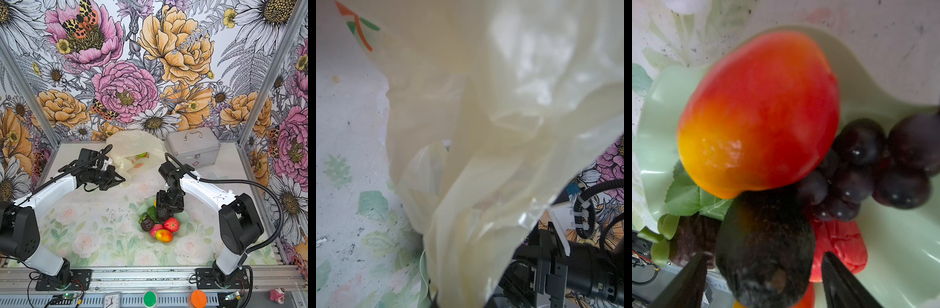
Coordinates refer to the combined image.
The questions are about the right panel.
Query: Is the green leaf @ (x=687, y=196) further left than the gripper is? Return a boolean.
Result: True
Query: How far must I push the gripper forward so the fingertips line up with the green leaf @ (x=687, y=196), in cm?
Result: 3.6 cm in the pointing direction.
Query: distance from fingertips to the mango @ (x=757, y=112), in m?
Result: Roughly 0.078 m.
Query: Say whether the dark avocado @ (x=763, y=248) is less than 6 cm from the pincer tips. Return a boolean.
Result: True
